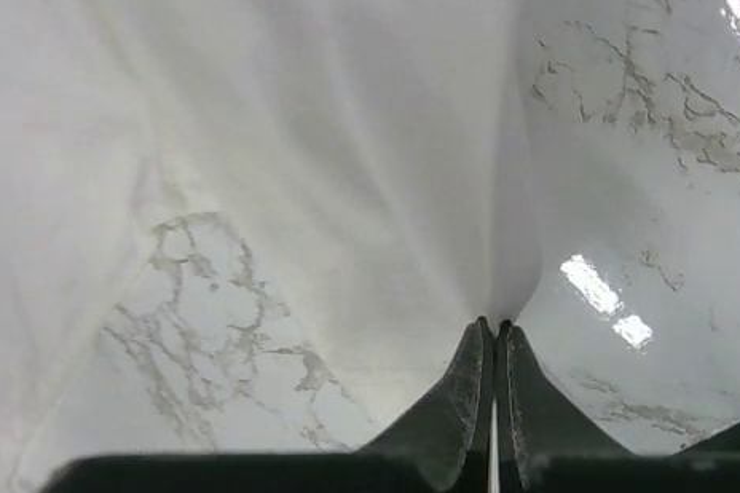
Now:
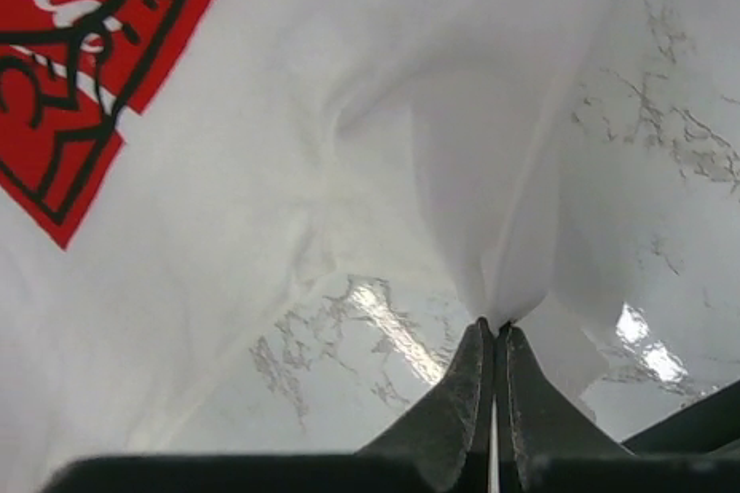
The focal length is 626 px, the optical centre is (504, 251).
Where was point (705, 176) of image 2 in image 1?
[712, 165]
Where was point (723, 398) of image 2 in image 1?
[732, 434]
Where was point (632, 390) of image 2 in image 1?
[619, 428]
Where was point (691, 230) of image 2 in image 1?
[693, 235]
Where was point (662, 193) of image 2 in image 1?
[655, 189]
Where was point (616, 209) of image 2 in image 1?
[594, 211]
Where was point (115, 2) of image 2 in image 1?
out of view
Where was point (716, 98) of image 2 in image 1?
[728, 59]
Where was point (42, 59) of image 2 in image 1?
out of view
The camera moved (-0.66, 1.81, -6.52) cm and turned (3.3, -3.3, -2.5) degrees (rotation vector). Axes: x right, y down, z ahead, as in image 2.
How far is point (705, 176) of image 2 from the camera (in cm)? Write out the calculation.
Same point in image 1: (712, 165)
Lens distortion: small
With the camera's turn undone = (712, 165) rotated by (-3.3, 3.3, 2.5) degrees = (754, 210)
Parallax in x = 754 - 705 = 49 px
Pixels from centre = 754 - 504 = 250 px
Depth = (focal length * move right - pixels from centre * move ahead) / parallax = (626 * (-0.66) - 250 * (-6.52)) / 49 = (-413.16 - (-1630)) / 49 = 1216.84 / 49 = 24.8 cm
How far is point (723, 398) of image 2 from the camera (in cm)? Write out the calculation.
Same point in image 1: (732, 434)
Lens distortion: small
With the camera's turn undone = (732, 434) rotated by (-3.3, 3.3, 2.5) degrees = (769, 490)
Parallax in y = 490 - 398 = 92 px
Pixels from centre = 490 - 251 = 239 px
Depth = (focal length * move down - pixels from centre * move ahead) / parallax = (626 * 1.81 - 239 * (-6.52)) / 92 = (1133.06 - (-1558.28)) / 92 = 2691.34 / 92 = 29.3 cm
